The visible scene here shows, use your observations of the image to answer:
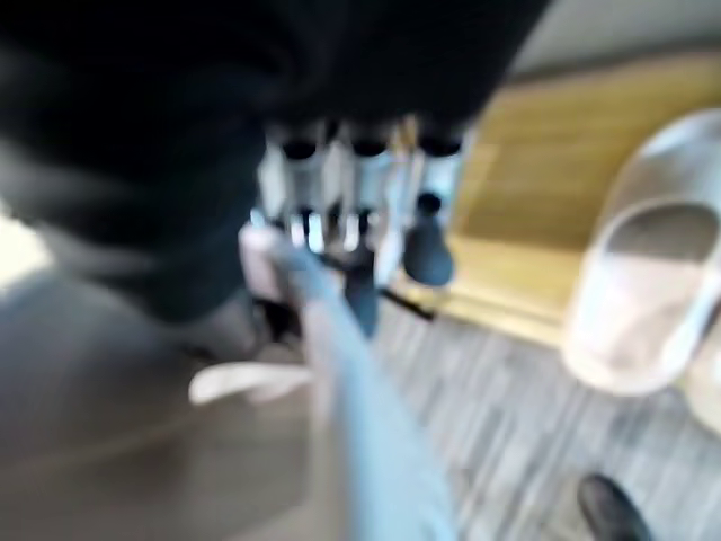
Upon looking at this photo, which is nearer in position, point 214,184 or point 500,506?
point 214,184

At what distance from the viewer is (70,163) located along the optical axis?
5.2 cm

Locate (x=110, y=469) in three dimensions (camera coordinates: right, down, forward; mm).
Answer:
(-47, 36, 72)

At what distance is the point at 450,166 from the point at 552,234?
15.51 inches

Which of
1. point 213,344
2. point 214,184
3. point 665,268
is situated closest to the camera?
point 214,184

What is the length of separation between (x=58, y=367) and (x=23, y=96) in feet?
0.204

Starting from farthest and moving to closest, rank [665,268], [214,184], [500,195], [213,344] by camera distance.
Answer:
[500,195] → [665,268] → [213,344] → [214,184]

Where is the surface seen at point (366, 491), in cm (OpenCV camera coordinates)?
(0.5, 4.2, 7.4)

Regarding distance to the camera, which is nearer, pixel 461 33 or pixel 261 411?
pixel 461 33

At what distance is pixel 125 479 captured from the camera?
74 mm

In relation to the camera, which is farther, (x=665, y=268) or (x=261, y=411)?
(x=665, y=268)

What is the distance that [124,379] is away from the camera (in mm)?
89

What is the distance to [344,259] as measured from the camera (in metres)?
0.132

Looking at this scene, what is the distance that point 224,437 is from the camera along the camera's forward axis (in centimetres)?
8.8

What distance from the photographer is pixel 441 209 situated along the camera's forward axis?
122 millimetres

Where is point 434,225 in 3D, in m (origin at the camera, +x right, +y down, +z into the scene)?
(0.031, -0.021, 0.123)

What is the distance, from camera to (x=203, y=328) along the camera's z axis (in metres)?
0.073

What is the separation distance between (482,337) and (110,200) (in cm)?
78.7

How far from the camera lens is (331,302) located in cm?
10.2

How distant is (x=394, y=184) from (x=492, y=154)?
1.629 ft

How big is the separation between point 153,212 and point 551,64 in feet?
1.849

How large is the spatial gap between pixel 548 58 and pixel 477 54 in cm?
51.0

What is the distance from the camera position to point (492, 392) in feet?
2.299
